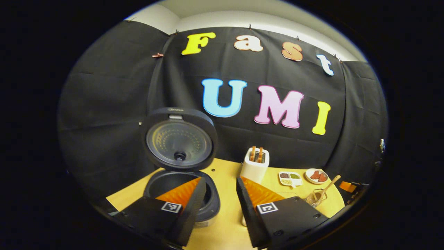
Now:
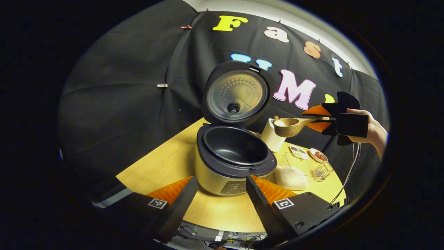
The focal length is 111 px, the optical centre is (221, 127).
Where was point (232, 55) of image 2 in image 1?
[203, 82]
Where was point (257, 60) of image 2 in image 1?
[230, 82]
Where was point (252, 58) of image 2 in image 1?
[224, 80]
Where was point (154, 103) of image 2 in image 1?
[140, 139]
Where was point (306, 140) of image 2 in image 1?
[303, 160]
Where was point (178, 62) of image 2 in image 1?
[155, 97]
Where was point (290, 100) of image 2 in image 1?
[276, 121]
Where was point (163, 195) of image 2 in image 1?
on the gripper
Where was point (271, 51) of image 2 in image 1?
[245, 66]
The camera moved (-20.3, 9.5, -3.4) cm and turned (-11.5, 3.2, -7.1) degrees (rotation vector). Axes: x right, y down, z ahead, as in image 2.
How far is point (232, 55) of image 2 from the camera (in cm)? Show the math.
In image 1: (203, 82)
Lens distortion: too large to triangulate
Depth ≈ 69.5 cm
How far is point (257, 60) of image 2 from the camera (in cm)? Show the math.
In image 1: (230, 82)
Lens distortion: too large to triangulate
Depth ≈ 67.8 cm
